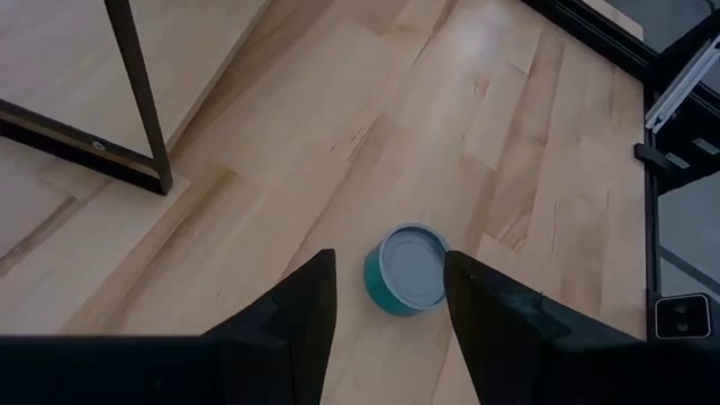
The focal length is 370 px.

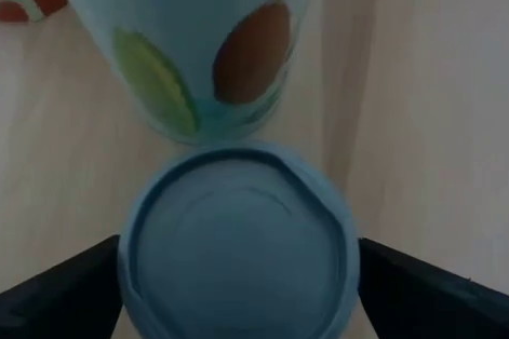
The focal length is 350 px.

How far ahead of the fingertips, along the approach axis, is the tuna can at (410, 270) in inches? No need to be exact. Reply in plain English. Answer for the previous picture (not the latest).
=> 6 in along the approach axis.
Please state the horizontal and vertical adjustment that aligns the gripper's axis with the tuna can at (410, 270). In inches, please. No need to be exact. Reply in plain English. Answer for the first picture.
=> Shift it 1 in to the right and 3 in down.
